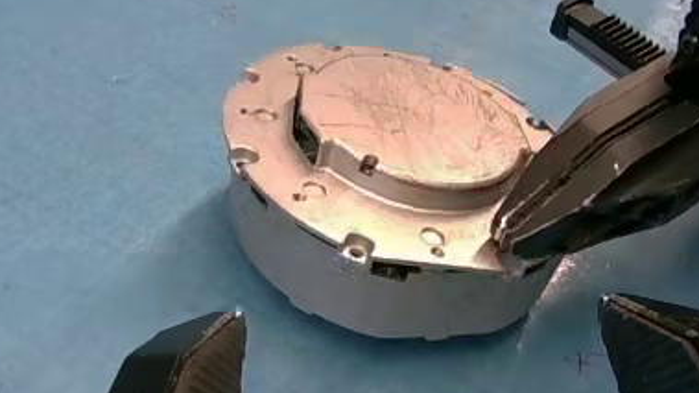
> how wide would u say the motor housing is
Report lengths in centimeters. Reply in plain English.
6.9cm wide.
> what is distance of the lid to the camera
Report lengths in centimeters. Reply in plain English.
Depth: 18.0cm.
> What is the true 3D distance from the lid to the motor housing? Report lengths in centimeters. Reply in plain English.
Around 4.1cm, point to point.
